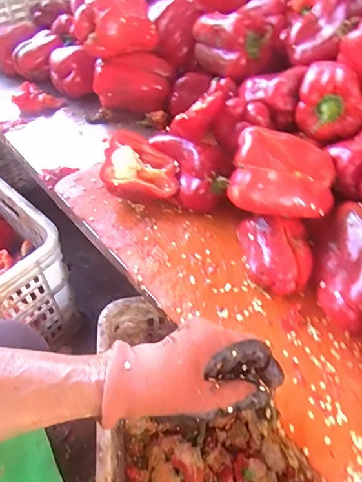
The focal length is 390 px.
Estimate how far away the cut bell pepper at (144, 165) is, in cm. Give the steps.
Edges: (99, 170), (179, 170)
True size ~ 9.7 cm
Size in the image = 179 - 99 = 80 px
Depth = focal length * true size / size in the image = 390 * 9.7 / 80 = 47.3 cm
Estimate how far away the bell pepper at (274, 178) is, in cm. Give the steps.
Edges: (230, 177), (335, 177)
True size ~ 10.8 cm
Size in the image = 335 - 230 = 105 px
Depth = focal length * true size / size in the image = 390 * 10.8 / 105 = 40.1 cm
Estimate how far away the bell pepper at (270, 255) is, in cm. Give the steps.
Edges: (275, 216), (275, 294)
True size ~ 8.0 cm
Size in the image = 294 - 216 = 78 px
Depth = focal length * true size / size in the image = 390 * 8.0 / 78 = 40.0 cm
